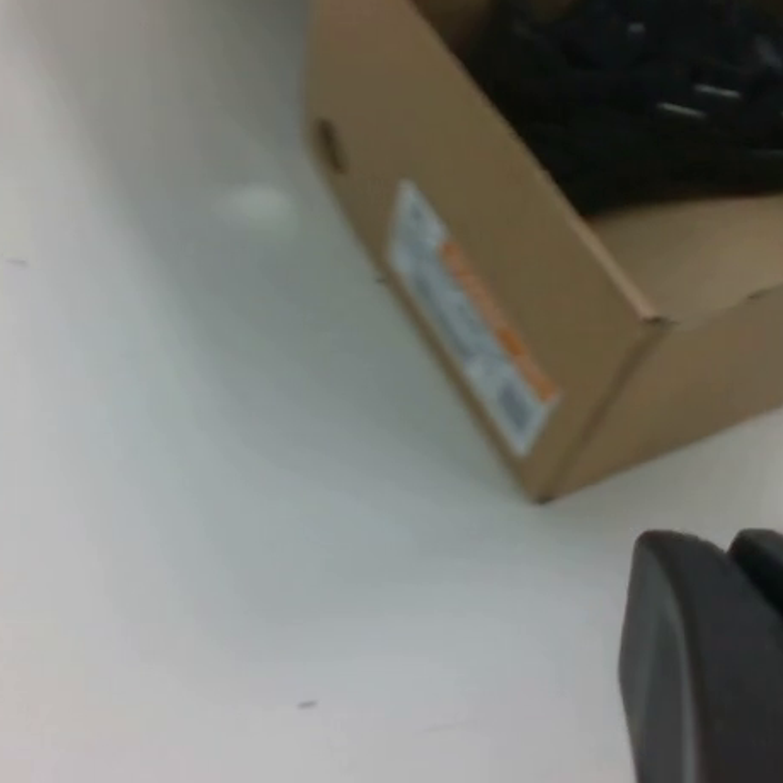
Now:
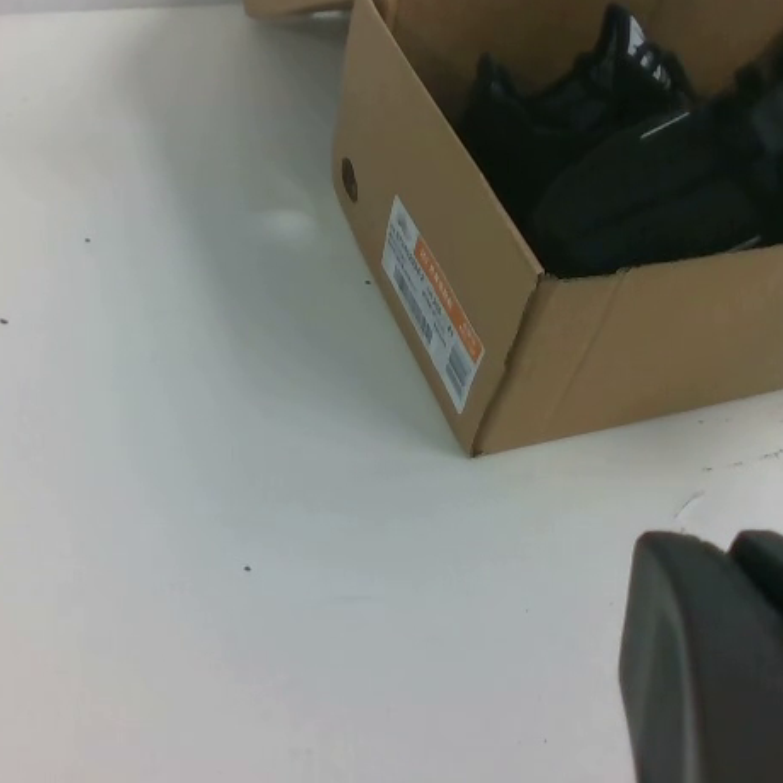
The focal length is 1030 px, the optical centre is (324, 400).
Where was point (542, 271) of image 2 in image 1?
[649, 315]
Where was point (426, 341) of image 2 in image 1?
[463, 362]
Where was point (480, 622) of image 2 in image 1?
[585, 732]
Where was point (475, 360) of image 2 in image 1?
[544, 401]
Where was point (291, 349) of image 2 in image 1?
[294, 384]
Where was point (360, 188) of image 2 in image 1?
[351, 160]
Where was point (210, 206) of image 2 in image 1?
[160, 196]
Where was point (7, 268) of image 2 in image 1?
out of view
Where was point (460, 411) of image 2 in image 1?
[522, 452]
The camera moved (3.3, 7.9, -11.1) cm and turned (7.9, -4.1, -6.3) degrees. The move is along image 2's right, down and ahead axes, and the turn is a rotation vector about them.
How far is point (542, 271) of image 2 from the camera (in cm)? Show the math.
In image 1: (649, 315)
Lens distortion: small
With the camera's turn undone = (649, 315) rotated by (-7.9, 4.1, 6.3) degrees = (732, 498)
Parallax in y = 498 - 271 = 227 px
Pixels from centre = 498 - 400 = 98 px
Depth = (focal length · move down - pixels from centre · move ahead) / parallax = (1030 · 7.9 - 98 · (-11.1)) / 227 = (8137 - (-1087.8)) / 227 = 9224.8 / 227 = 40.6 cm
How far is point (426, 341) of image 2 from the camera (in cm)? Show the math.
In image 1: (463, 362)
Lens distortion: small
With the camera's turn undone = (463, 362) rotated by (-7.9, 4.1, 6.3) degrees = (535, 525)
Parallax in y = 525 - 341 = 184 px
Pixels from centre = 525 - 400 = 125 px
Depth = (focal length · move down - pixels from centre · move ahead) / parallax = (1030 · 7.9 - 125 · (-11.1)) / 184 = (8137 - (-1387.5)) / 184 = 9524.5 / 184 = 51.8 cm
